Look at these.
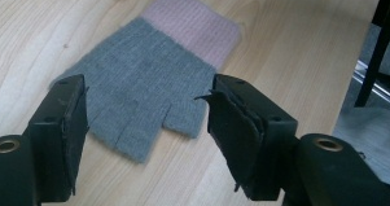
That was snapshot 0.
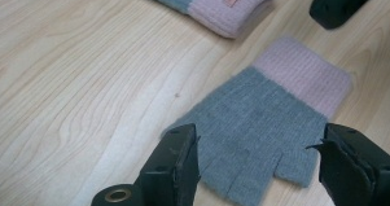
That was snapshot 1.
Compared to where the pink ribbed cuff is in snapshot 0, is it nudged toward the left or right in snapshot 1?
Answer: right
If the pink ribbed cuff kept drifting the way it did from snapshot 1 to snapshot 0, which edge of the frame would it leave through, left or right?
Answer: left
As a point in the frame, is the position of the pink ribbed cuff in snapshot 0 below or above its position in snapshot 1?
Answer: above
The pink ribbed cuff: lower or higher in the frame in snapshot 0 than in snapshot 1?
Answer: higher
